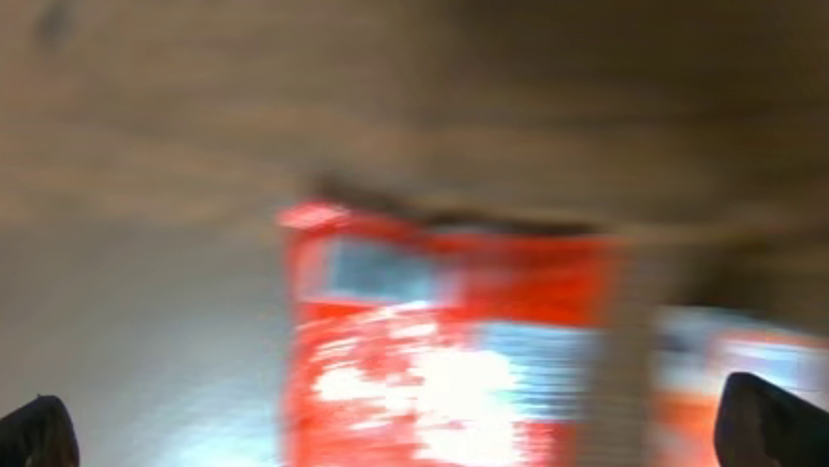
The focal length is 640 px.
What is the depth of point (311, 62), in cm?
24.1
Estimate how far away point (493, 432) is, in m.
0.208
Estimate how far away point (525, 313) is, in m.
0.210
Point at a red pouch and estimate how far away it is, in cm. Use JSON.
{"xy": [450, 341], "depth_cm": 20.8}
